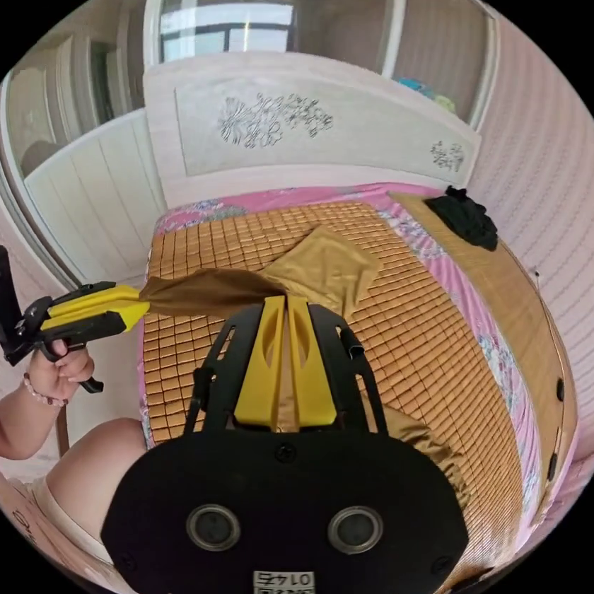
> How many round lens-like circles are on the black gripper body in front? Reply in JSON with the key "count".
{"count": 2}
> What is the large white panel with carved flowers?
It is the headboard of a bed.
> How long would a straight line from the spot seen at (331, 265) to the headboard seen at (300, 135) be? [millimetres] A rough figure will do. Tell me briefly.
Straight line: 553 mm.
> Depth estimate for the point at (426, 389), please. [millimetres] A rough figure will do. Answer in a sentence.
That's 359 mm.
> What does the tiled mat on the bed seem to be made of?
Bamboo or wood pieces
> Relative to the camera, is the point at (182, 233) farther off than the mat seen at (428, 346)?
yes
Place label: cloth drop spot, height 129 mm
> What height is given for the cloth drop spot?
The height given for the cloth drop spot is 129 mm.
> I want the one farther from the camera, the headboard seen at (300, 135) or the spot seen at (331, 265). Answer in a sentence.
The headboard, it's more distant.
